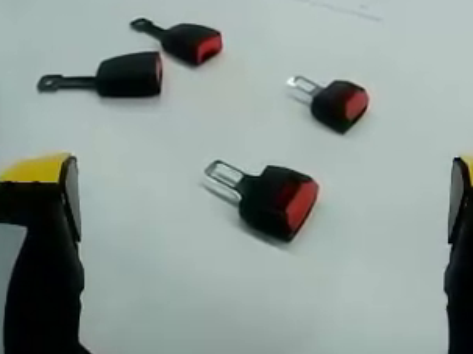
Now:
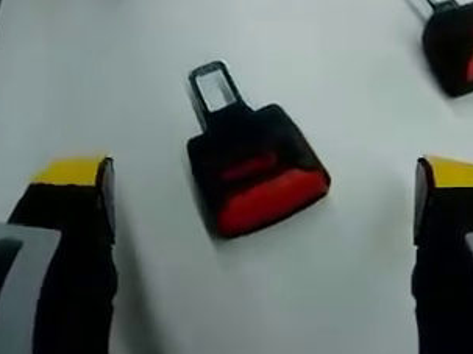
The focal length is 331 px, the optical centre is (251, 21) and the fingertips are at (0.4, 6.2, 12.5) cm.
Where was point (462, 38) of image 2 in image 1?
[336, 101]
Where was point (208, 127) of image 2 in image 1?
[241, 192]
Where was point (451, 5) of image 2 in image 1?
[319, 89]
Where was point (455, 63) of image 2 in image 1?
[338, 115]
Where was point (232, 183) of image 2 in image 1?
[282, 205]
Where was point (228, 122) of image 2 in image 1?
[254, 182]
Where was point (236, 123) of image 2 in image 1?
[257, 182]
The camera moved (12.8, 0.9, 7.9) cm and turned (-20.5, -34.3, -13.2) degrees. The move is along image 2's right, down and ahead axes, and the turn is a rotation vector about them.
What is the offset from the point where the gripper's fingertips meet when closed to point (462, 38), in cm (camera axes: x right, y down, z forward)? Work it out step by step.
Same point in image 1: (336, 101)
Lens distortion: too large to triangulate
Estimated depth ~ 14.4 cm
Right of the camera ~ 10.8 cm
Down from the camera ~ 0.8 cm
From the fingertips = (right, down, depth) - fingertips = (10.8, 0.8, 14.4) - (0.4, 6.2, 12.5) = (10.4, -5.4, 1.9) cm
Between the fingers? no
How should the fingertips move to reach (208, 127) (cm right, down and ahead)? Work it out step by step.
Same point in image 1: (241, 192)
Lens distortion: significant, but it mostly cancels in the depth
Without the rotation = (241, 192) rotated by (20.5, 34.3, 13.2) degrees = (421, 89)
Parallax in x = 421 - 208 = 213 px
Pixels from centre = 421 - 251 = 170 px
Depth = (focal length * move right - pixels from centre * move ahead) / parallax = (331 * 12.8 - 170 * 7.9) / 213 = (4236.8 - 1343) / 213 = 2893.8 / 213 = 13.6 cm
Right of the camera = (x - centre x) * depth / focal length = (208 - 251) * 13.6 / 331 = -1.8 cm
Down from the camera = (y - centre y) * depth / focal length = (127 - 21) * 13.6 / 331 = 4.4 cm
From the fingertips = (right, down, depth) - fingertips = (-1.8, 4.4, 13.6) - (0.4, 6.2, 12.5) = (-2.2, -1.8, 1.1) cm
Between the fingers? maybe
